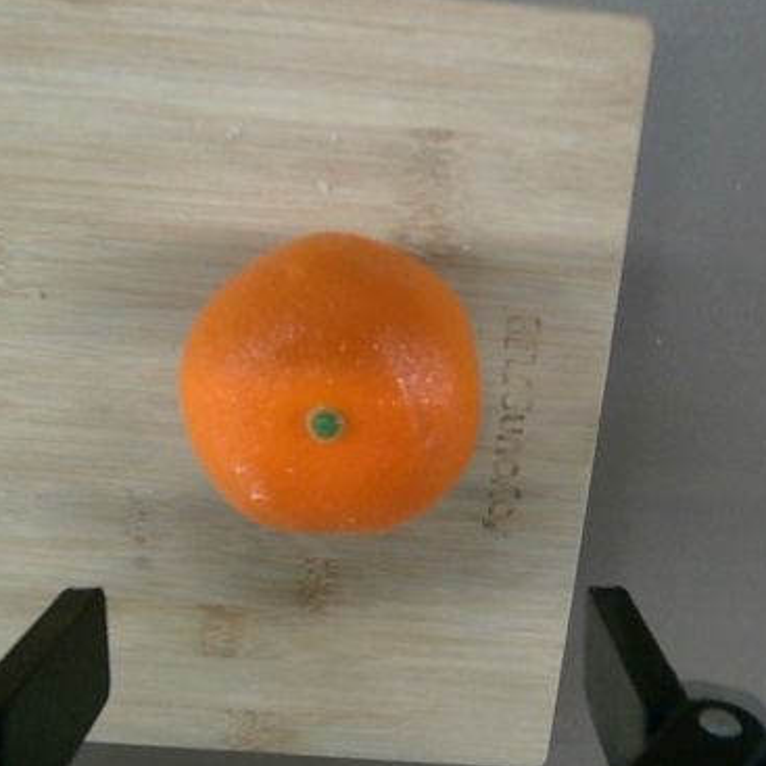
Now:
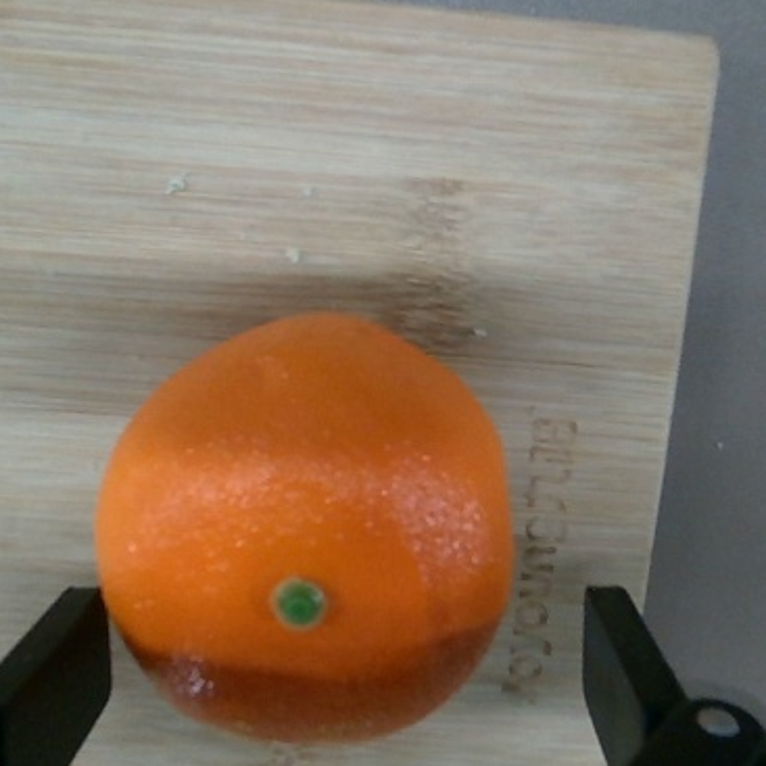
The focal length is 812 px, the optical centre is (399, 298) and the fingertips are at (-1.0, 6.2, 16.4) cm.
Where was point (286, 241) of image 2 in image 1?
[318, 176]
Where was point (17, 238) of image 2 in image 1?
[113, 174]
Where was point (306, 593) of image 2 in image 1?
[330, 417]
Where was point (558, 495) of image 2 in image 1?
[526, 375]
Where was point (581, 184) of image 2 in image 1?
[544, 133]
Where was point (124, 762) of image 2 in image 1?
[194, 576]
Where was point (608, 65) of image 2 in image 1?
[566, 40]
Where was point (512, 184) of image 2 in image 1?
[491, 133]
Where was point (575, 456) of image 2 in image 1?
[539, 344]
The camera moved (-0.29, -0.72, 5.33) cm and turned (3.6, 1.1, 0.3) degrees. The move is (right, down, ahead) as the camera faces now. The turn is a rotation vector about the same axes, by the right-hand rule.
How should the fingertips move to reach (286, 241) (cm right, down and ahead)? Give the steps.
Match in image 1: (318, 176)
Lens distortion: small
With the camera's turn undone = (318, 176) rotated by (-3.6, -1.1, -0.3) degrees = (302, 228)
Shift in x = 302 - 286 = 16 px
Pixels from centre = 302 - 399 = -97 px
Depth = (focal length * move right - pixels from centre * move ahead) / shift = (812 * (-0.29) - (-97) * 5.33) / 16 = (-235.48 - (-517.01)) / 16 = 281.53 / 16 = 17.6 cm
Right of the camera = (x - centre x) * depth / focal length = (286 - 399) * 17.6 / 812 = -2.4 cm
Down from the camera = (y - centre y) * depth / focal length = (241 - 298) * 17.6 / 812 = -1.2 cm
From the fingertips = (right, down, depth) - fingertips = (-2.4, -1.2, 17.6) - (-1.0, 6.2, 16.4) = (-1.4, -7.4, 1.2) cm
Would closing now pinch that exact spot? no
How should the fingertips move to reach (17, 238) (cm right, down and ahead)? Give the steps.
Match in image 1: (113, 174)
Lens distortion: small
With the camera's turn undone = (113, 174) rotated by (-3.6, -1.1, -0.3) degrees = (97, 227)
Shift in x = 97 - 17 = 80 px
Pixels from centre = 97 - 399 = -302 px
Depth = (focal length * move right - pixels from centre * move ahead) / shift = (812 * (-0.29) - (-302) * 5.33) / 80 = (-235.48 - (-1609.66)) / 80 = 1374.18 / 80 = 17.2 cm
Right of the camera = (x - centre x) * depth / focal length = (17 - 399) * 17.2 / 812 = -8.1 cm
Down from the camera = (y - centre y) * depth / focal length = (238 - 298) * 17.2 / 812 = -1.3 cm
From the fingertips = (right, down, depth) - fingertips = (-8.1, -1.3, 17.2) - (-1.0, 6.2, 16.4) = (-7.1, -7.5, 0.8) cm
Would closing now pinch that exact spot? no
